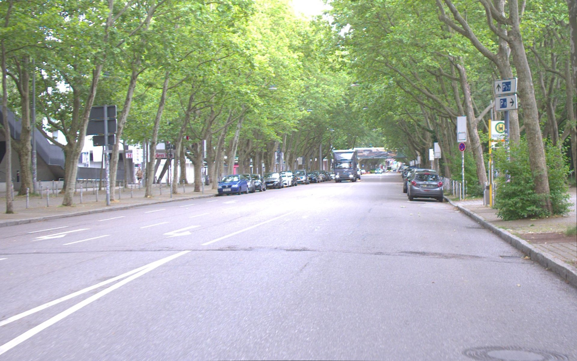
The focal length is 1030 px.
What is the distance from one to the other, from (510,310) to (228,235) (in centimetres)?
1181

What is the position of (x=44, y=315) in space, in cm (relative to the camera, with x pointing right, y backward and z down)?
(-242, -1028, 138)

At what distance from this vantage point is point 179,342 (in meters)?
8.75

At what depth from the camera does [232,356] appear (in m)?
8.25

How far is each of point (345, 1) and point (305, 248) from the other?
31.1 metres

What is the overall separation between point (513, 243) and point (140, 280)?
11.1m

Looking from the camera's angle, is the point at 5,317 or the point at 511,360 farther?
the point at 5,317

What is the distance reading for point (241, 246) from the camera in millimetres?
19344

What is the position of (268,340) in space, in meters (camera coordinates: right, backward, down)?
(-0.16, -8.99, 1.42)

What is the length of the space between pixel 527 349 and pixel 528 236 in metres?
13.5

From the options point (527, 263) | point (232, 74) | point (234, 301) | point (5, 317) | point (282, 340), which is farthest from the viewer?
point (232, 74)

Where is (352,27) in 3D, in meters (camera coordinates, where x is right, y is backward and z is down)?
(3.21, -50.12, -7.20)

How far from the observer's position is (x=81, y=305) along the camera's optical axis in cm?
1110

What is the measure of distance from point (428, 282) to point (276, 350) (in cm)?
576

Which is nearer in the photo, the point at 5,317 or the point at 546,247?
the point at 5,317

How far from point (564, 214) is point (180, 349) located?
71.0 feet

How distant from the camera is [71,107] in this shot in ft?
218

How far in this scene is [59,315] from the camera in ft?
33.9

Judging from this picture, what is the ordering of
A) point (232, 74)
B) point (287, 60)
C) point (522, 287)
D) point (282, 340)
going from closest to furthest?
point (282, 340) → point (522, 287) → point (232, 74) → point (287, 60)

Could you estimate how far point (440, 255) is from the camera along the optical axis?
18274 mm

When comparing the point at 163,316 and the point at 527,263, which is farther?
the point at 527,263

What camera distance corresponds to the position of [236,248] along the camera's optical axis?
18.7 m

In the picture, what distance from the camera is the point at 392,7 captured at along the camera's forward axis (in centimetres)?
4986
